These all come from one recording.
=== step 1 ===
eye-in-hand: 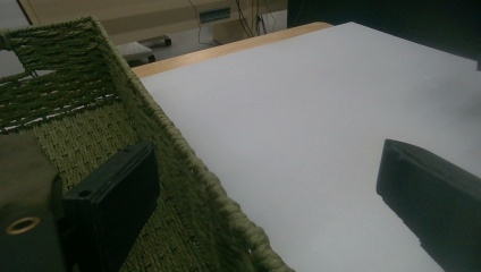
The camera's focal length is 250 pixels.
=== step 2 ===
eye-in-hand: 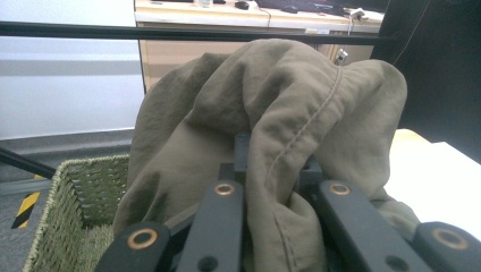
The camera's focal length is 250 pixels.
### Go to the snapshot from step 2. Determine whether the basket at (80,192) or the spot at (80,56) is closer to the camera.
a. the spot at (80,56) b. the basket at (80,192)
b

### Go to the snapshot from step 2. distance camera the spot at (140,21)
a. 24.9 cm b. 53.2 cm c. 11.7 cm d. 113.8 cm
d

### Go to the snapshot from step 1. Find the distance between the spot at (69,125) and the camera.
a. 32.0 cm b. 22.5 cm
a

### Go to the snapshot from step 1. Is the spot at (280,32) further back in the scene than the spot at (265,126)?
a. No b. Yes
b

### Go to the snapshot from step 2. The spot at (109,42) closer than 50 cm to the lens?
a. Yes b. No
b

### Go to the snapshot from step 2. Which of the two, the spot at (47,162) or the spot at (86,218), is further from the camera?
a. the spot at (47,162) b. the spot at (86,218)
a

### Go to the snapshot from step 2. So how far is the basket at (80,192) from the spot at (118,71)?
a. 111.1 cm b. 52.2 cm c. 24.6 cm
a

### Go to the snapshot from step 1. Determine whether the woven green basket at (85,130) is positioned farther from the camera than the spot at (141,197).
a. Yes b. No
a

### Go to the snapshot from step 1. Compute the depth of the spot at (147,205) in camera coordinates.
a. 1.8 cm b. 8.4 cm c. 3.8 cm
b

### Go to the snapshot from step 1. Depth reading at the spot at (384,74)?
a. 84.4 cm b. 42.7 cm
b

